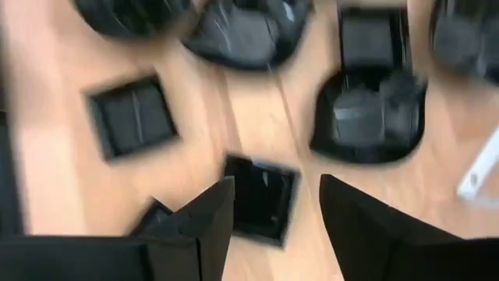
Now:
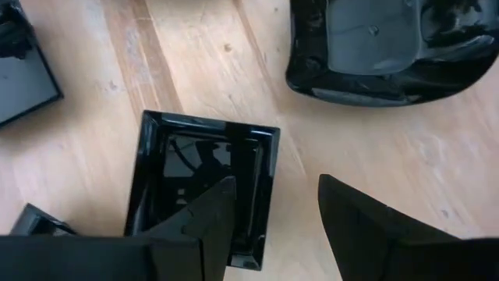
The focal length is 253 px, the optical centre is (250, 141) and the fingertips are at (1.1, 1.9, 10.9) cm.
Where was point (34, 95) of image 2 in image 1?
[159, 131]
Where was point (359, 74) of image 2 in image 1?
[347, 147]
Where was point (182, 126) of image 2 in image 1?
[243, 161]
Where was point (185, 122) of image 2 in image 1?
[245, 159]
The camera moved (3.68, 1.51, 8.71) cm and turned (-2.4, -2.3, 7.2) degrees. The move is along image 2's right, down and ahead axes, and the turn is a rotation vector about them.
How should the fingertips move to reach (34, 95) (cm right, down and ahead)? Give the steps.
Match in image 1: (159, 131)
Lens distortion: small
Without the rotation = (159, 131) rotated by (2.4, 2.3, -7.2) degrees = (169, 131)
Disparity in x = 169 - 34 = 135 px
Pixels from centre = 169 - 250 = -81 px
Depth = (focal length · move right - pixels from centre · move ahead) / disparity = (253 · 3.68 - (-81) · 8.71) / 135 = (931.04 - (-705.51)) / 135 = 1636.55 / 135 = 12.1 cm
Right of the camera ≈ -10.5 cm
Down from the camera ≈ -2.2 cm
Offset = (right, down, depth) - fingertips = (-10.5, -2.2, 12.1) - (1.1, 1.9, 10.9) = (-11.6, -4.1, 1.2) cm
Between the fingers? no
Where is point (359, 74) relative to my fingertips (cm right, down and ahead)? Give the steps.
Match in image 1: (347, 147)
Lens distortion: small
Without the rotation = (347, 147) rotated by (2.4, 2.3, -7.2) degrees = (358, 123)
Disparity in y = 123 - 74 = 49 px
Pixels from centre = 123 - 141 = -18 px
Depth = (focal length · move down - pixels from centre · move ahead) / disparity = (253 · 1.51 - (-18) · 8.71) / 49 = (382.03 - (-156.78)) / 49 = 538.81 / 49 = 11.0 cm
Right of the camera = (x - centre x) · depth / focal length = (359 - 250) · 11.0 / 253 = 4.7 cm
Down from the camera = (y - centre y) · depth / focal length = (74 - 141) · 11.0 / 253 = -2.9 cm
Offset = (right, down, depth) - fingertips = (4.7, -2.9, 11.0) - (1.1, 1.9, 10.9) = (3.6, -4.8, 0.1) cm
Between the fingers? no
